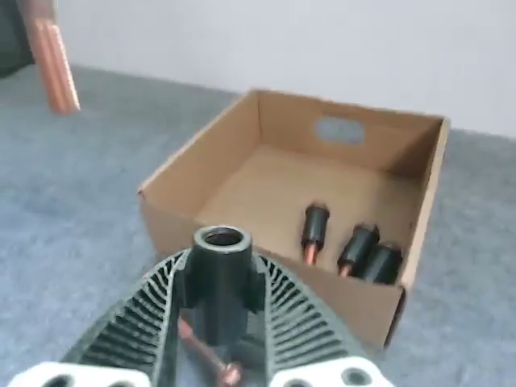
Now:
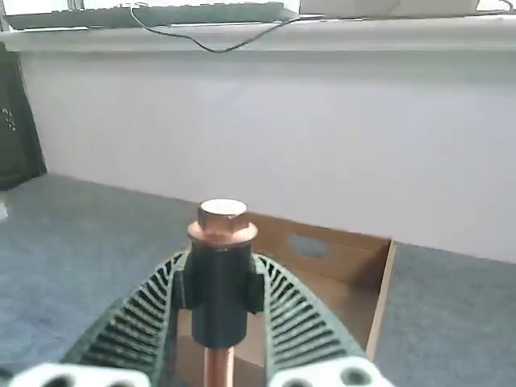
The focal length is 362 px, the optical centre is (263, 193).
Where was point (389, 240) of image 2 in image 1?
[440, 120]
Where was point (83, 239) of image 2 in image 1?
[89, 129]
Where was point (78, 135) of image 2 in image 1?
[70, 10]
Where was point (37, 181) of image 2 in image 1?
[35, 68]
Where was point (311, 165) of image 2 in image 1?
[347, 33]
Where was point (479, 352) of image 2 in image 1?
out of view
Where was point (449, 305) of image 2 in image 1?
[502, 196]
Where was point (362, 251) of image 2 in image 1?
[406, 134]
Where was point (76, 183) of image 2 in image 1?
[77, 69]
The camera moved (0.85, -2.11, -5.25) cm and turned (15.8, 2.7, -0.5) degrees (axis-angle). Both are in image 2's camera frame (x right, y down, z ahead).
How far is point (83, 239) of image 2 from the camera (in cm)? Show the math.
In image 1: (89, 129)
Lens distortion: small
With the camera's turn undone = (89, 129) rotated by (-15.8, -2.7, 0.5) degrees = (70, 228)
Shift in x = 70 − 83 = -13 px
Pixels from centre = 70 − 263 = -193 px
Depth = (focal length × move right − pixels from centre × move ahead) ÷ shift = (362 × 0.85 − (-193) × (-5.25)) ÷ (-13) = (307.7 − 1013.25) ÷ (-13) = -705.55 ÷ (-13) = 54.3 cm
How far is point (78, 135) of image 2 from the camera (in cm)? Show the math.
In image 1: (70, 10)
Lens distortion: small
With the camera's turn undone = (70, 10) rotated by (-15.8, -2.7, 0.5) degrees = (68, 118)
Shift in y = 118 − 135 = -17 px
Pixels from centre = 118 − 193 = -75 px
Depth = (focal length × move down − pixels from centre × move ahead) ÷ shift = (362 × (-2.11) − (-75) × (-5.25)) ÷ (-17) = (-763.82 − 393.75) ÷ (-17) = -1157.57 ÷ (-17) = 68.1 cm
